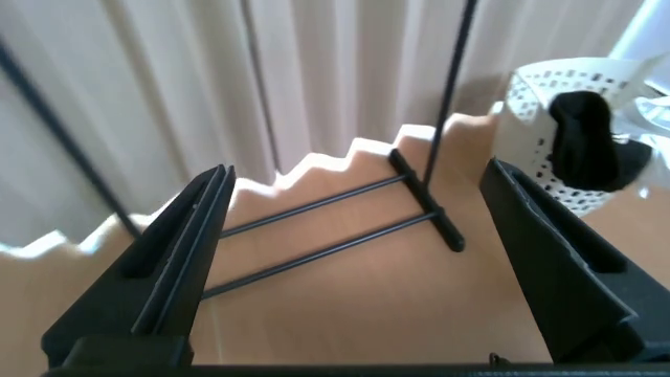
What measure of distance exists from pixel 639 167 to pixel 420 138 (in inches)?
25.92

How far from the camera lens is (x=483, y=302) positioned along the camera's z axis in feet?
2.780

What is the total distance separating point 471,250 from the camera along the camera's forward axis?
37.12 inches

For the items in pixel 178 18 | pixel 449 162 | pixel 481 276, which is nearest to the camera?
pixel 178 18

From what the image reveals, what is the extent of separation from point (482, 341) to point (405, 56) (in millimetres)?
753

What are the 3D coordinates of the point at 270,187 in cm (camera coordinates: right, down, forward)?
(-19.6, 0.2, 110.5)

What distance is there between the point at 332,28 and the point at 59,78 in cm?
59.0

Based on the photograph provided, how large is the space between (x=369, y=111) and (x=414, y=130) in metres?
0.236

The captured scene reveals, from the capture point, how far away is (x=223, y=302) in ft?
2.857

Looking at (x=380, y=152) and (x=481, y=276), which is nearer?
(x=481, y=276)

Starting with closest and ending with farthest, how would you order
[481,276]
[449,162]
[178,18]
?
[178,18] < [481,276] < [449,162]

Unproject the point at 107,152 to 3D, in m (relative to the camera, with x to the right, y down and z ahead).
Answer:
(-0.550, -0.085, 0.838)

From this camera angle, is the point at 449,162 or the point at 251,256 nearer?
the point at 251,256

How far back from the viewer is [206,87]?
84.4 centimetres

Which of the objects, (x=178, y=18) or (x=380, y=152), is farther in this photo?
(x=380, y=152)

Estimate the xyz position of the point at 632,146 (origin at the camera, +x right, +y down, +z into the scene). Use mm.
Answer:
(624, -85, 705)

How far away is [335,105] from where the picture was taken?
3.251ft

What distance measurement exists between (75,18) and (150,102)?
201 millimetres

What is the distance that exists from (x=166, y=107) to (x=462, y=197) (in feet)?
2.818

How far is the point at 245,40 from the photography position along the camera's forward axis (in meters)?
0.750

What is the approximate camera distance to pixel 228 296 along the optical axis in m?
0.881

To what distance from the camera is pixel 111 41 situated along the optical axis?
0.680m

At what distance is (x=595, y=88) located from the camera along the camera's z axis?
3.295ft
